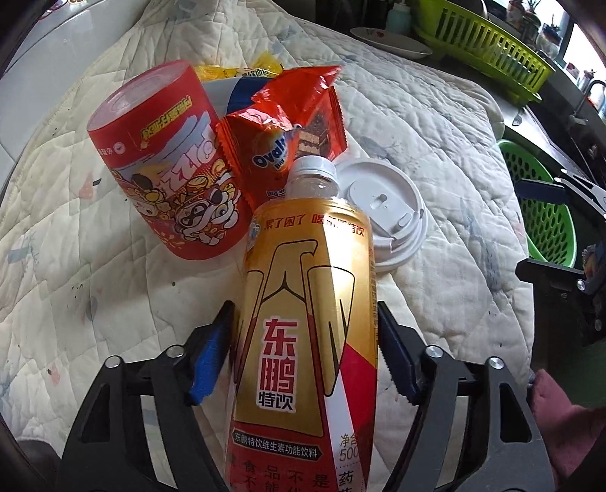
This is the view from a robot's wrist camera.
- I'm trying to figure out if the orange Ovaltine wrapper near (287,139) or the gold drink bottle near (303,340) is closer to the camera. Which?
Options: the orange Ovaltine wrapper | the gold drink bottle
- the gold drink bottle
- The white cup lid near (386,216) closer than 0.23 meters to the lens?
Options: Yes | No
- Yes
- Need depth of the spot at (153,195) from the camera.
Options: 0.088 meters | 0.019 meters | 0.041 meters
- 0.088 meters
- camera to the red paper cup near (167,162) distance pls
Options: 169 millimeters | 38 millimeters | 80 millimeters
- 80 millimeters
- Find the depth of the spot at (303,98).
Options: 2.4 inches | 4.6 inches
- 4.6 inches
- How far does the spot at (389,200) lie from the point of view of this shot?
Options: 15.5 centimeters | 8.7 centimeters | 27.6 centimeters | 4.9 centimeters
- 15.5 centimeters
